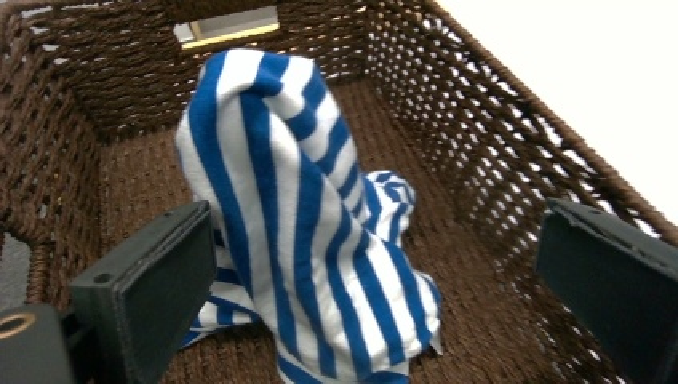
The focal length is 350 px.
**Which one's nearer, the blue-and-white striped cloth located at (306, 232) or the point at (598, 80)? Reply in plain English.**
Of the blue-and-white striped cloth located at (306, 232) and the point at (598, 80), the one in front from the camera's view is the blue-and-white striped cloth located at (306, 232).

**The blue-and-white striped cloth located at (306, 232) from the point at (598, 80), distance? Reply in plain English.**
The distance of the blue-and-white striped cloth located at (306, 232) from the point at (598, 80) is about 0.395 metres.

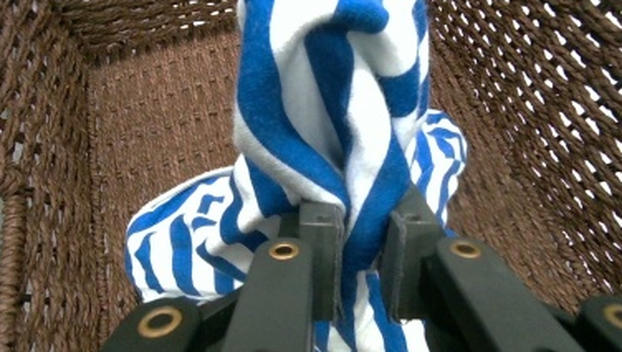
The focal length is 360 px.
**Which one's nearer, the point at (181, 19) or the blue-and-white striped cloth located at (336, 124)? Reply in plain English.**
Of the point at (181, 19) and the blue-and-white striped cloth located at (336, 124), the one in front from the camera's view is the blue-and-white striped cloth located at (336, 124).

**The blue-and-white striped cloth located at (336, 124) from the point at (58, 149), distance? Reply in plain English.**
The distance of the blue-and-white striped cloth located at (336, 124) from the point at (58, 149) is about 0.177 metres.

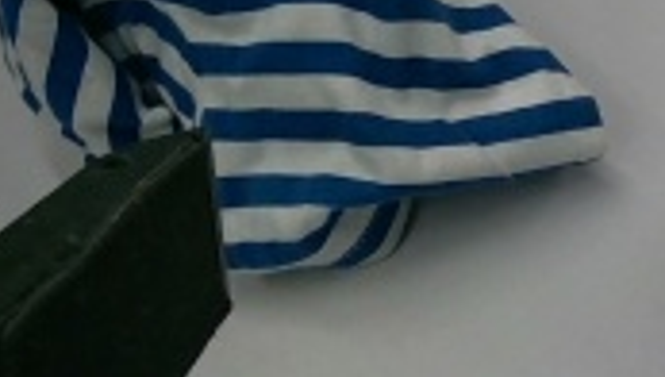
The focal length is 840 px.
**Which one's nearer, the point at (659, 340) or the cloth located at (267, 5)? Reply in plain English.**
Of the point at (659, 340) and the cloth located at (267, 5), the one in front from the camera's view is the point at (659, 340).

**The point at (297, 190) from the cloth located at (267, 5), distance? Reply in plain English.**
The distance of the point at (297, 190) from the cloth located at (267, 5) is about 0.052 metres.

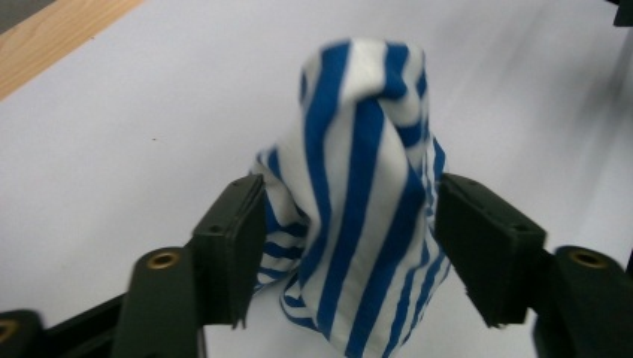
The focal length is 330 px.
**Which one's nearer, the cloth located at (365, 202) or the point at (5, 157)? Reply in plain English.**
Of the cloth located at (365, 202) and the point at (5, 157), the one in front from the camera's view is the cloth located at (365, 202).

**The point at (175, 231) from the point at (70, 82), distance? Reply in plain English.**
The distance of the point at (175, 231) from the point at (70, 82) is about 0.176 metres.

